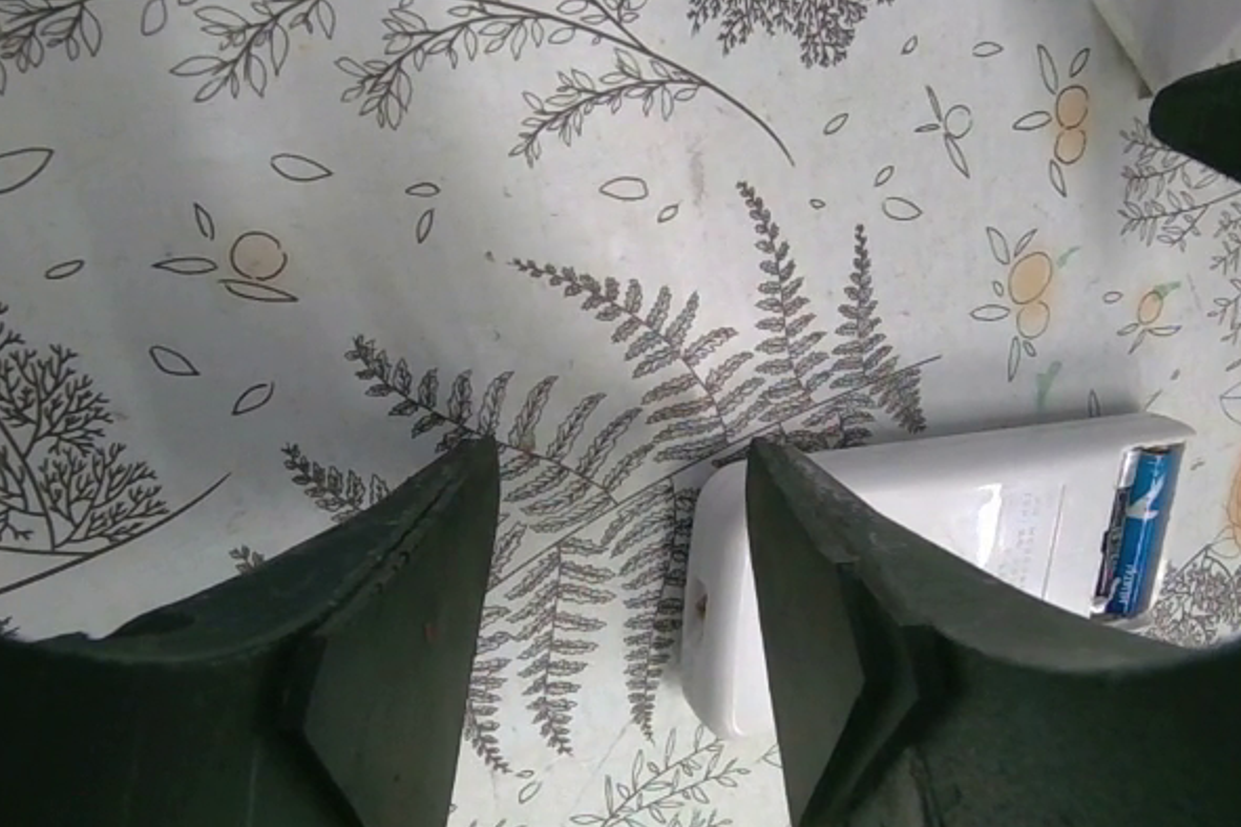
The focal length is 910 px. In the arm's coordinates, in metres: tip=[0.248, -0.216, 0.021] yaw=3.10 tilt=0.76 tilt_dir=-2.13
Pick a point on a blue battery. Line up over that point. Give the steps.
Blue battery: pixel (1153, 477)
Going straight down, the gripper lands at: (587, 442)
Gap right in the picture ≈ 0.138 m
Gap up in the picture ≈ -0.024 m
Picture right, in the arm's axes = (cos(yaw), sin(yaw)) = (cos(3.10), sin(3.10)) = (-0.999, 0.042)
Picture up, in the arm's axes = (-sin(yaw), cos(yaw)) = (-0.042, -0.999)
Move = gap right · picture right + gap up · picture up = 0.138 · (-0.999, 0.042) + (-0.024) · (-0.042, -0.999) = (-0.137, 0.030) m
Target = tip + move = (0.248, -0.216) + (-0.137, 0.030) = (0.111, -0.186) m
Length of the move = √((-0.137)² + 0.030²) = 0.140 m
Lined up already (within 0.02 m)? 0.140 ≥ 0.02, so no
